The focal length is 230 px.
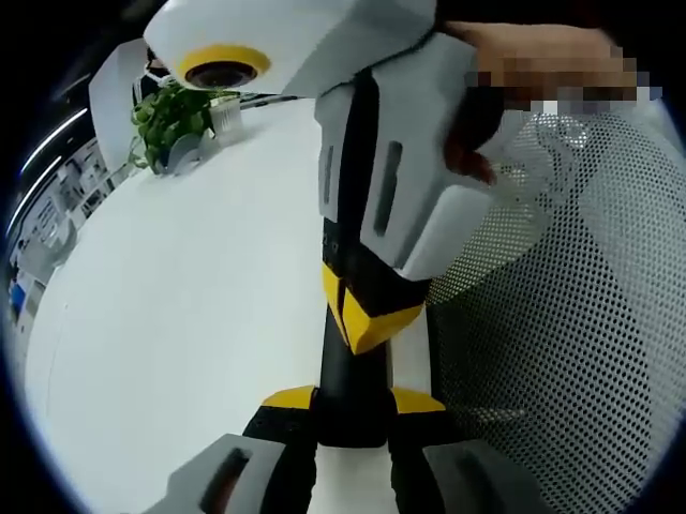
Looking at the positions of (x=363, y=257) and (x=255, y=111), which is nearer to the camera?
(x=363, y=257)

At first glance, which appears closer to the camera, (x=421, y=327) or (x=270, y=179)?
(x=421, y=327)

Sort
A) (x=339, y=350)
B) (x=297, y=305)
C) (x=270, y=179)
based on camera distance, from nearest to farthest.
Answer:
(x=339, y=350)
(x=297, y=305)
(x=270, y=179)

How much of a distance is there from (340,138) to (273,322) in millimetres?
133

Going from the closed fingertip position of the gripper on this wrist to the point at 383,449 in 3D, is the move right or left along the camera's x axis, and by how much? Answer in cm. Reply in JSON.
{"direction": "right", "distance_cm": 1.9}

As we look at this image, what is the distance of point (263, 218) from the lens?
9.37 inches

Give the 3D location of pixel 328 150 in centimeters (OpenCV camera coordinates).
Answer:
(-1.1, -5.3, 8.5)

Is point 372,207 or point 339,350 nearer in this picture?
point 372,207

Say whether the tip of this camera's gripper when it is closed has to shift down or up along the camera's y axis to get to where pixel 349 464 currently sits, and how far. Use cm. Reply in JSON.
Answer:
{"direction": "down", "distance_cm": 5.9}

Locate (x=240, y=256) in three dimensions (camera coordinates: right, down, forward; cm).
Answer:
(-11.2, -1.8, 20.1)

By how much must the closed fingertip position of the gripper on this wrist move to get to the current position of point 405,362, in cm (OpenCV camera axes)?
(3.5, 0.6, 1.2)

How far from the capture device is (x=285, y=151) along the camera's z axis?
38.0 centimetres

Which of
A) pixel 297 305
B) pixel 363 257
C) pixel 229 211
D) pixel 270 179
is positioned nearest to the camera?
pixel 363 257

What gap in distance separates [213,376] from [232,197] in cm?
24.6

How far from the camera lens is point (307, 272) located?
18.8 cm

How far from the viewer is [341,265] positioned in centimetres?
9.7

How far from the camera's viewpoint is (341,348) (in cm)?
11.8

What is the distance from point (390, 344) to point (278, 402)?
0.269 feet

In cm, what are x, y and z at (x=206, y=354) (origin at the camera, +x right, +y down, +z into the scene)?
(-11.3, 6.1, 13.8)

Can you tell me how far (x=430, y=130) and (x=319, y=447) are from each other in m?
0.152

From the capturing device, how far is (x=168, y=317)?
155 mm

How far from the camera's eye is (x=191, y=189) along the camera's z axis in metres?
0.313

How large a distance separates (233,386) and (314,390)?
2.85 inches

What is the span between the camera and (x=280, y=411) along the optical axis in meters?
0.077

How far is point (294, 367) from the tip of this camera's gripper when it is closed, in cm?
4.1

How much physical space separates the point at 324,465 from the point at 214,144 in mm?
703

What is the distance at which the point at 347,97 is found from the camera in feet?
0.206
